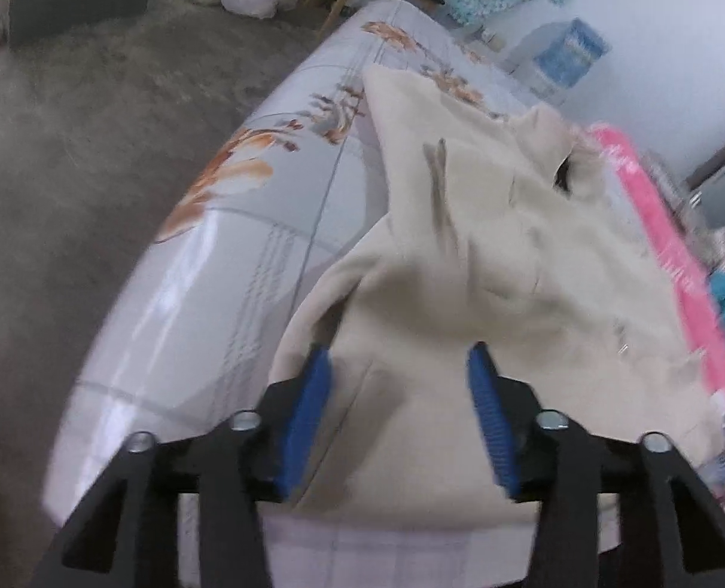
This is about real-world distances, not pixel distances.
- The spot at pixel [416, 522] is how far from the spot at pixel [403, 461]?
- Roughly 2.8 cm in a straight line.
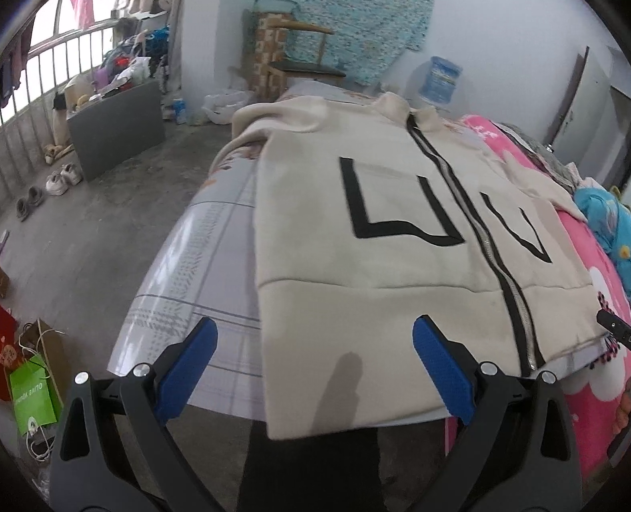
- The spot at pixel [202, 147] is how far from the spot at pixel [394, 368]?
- Roughly 140.1 cm in a straight line.
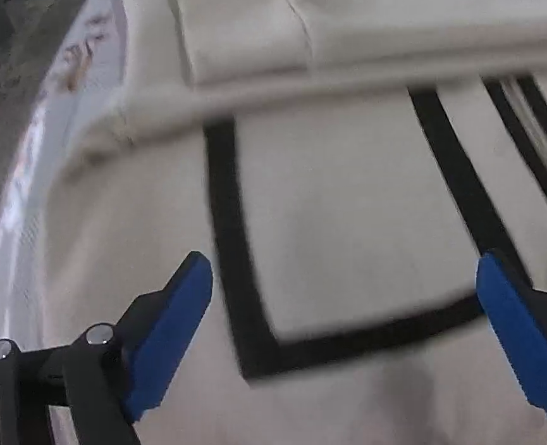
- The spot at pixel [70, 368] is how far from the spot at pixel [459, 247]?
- Roughly 14.3 cm in a straight line.
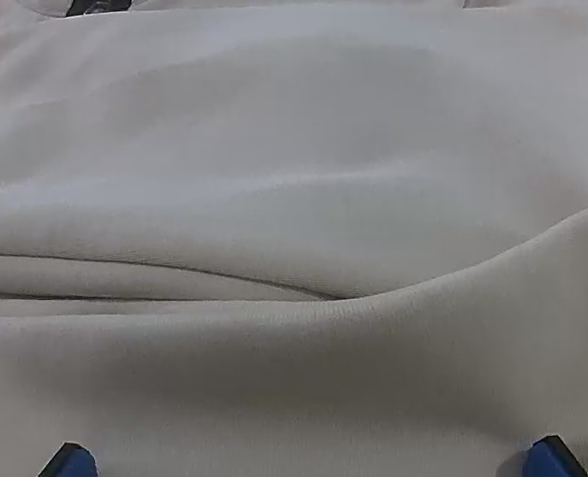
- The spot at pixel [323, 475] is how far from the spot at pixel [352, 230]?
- Roughly 5.8 cm in a straight line.
